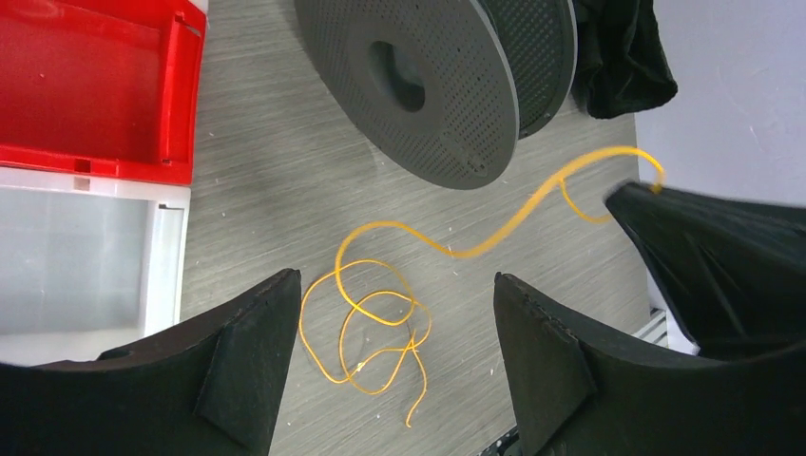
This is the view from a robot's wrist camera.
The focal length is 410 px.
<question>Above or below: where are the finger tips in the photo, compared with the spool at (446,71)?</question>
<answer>The finger tips appear below the spool at (446,71) in the photo.</answer>
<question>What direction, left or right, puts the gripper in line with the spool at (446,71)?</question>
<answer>My answer: right.</answer>
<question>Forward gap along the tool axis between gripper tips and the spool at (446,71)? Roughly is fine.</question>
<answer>The spool at (446,71) is 14 cm ahead.</answer>
